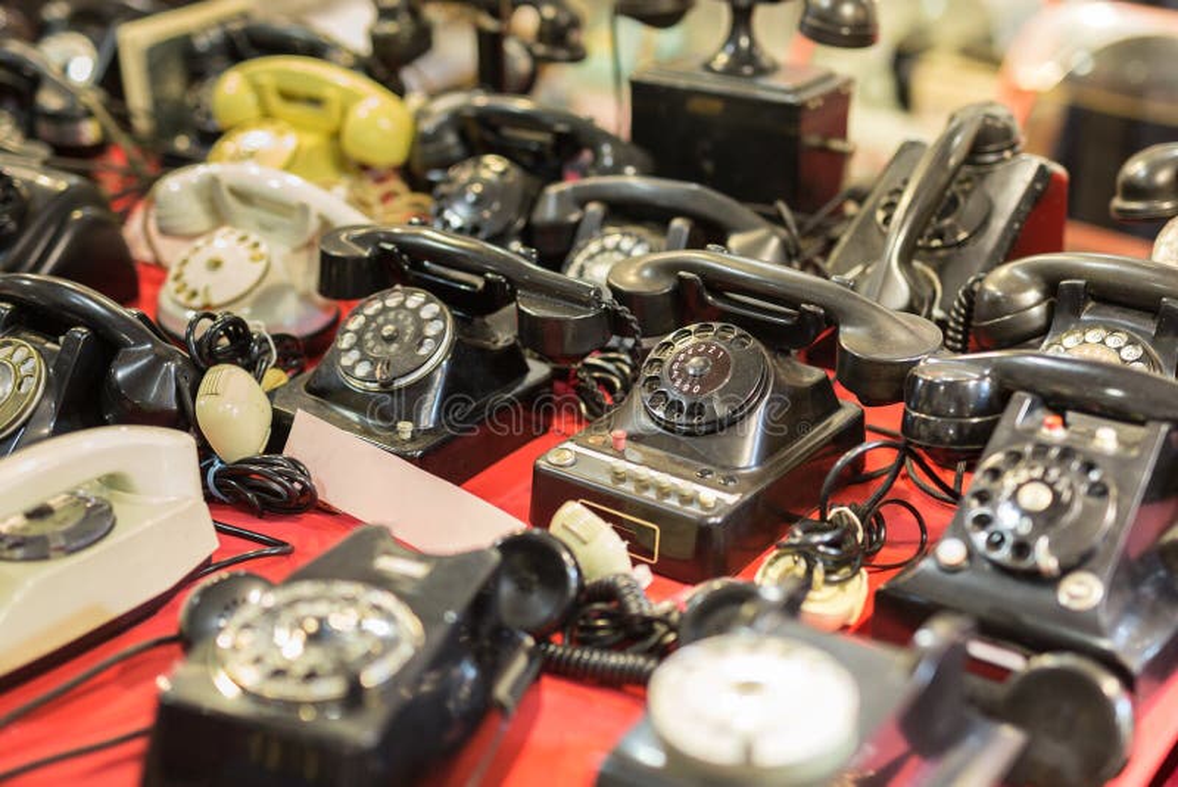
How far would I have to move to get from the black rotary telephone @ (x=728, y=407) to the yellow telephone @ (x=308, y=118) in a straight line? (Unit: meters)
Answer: 0.67 metres
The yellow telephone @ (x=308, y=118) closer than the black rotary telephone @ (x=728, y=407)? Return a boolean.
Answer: false
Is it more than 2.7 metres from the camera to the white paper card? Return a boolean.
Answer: false
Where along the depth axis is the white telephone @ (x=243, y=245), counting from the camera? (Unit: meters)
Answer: 1.57 metres
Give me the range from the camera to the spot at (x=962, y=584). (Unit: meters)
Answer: 1.14 metres
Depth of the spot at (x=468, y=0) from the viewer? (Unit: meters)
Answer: 1.87 metres
